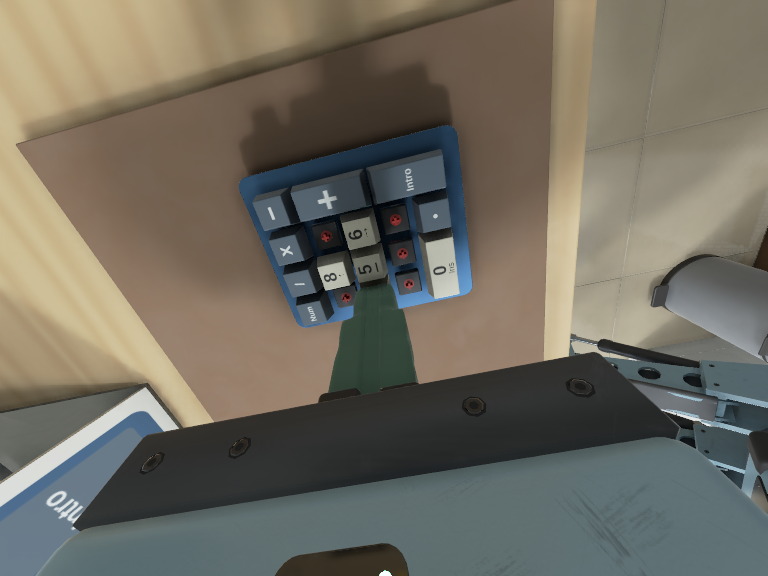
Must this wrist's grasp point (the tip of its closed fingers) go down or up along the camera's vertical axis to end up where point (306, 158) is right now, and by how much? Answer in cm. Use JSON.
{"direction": "up", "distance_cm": 7.8}

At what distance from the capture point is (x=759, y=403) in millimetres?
465

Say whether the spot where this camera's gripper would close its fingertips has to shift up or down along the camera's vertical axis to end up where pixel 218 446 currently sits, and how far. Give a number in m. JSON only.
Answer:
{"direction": "down", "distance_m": 0.028}

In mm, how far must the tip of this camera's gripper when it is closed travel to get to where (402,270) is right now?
26

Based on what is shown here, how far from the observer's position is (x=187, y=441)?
0.07 meters

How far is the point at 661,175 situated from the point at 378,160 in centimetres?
125.2

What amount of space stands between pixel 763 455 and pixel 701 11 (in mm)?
1086

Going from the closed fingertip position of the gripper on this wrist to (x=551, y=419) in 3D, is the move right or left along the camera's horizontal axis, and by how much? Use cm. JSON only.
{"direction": "right", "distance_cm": 3.4}

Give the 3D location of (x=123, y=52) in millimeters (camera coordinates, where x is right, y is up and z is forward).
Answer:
(-129, 117, 137)

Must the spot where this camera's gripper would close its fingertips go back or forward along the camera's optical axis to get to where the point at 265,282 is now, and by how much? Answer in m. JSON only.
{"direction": "forward", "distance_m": 0.031}

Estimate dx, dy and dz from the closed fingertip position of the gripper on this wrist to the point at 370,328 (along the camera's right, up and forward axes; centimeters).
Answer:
(-0.2, -0.9, -4.0)

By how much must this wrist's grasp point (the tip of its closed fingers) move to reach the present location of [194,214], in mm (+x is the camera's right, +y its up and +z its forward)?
(-109, 51, 12)

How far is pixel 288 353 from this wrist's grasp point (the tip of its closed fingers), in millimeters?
99

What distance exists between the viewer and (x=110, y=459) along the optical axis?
0.683ft

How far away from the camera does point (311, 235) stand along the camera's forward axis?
0.15 m

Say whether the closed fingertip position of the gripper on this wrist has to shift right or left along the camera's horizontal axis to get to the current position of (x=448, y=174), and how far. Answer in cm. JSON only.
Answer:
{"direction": "right", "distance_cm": 3.7}

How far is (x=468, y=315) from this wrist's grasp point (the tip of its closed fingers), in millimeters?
79

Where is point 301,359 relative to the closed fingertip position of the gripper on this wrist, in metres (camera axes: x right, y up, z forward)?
(-0.060, -0.047, 0.060)

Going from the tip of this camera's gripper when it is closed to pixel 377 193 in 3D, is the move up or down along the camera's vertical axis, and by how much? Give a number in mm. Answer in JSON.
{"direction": "up", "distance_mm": 51}

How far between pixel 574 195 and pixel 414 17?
0.431 feet
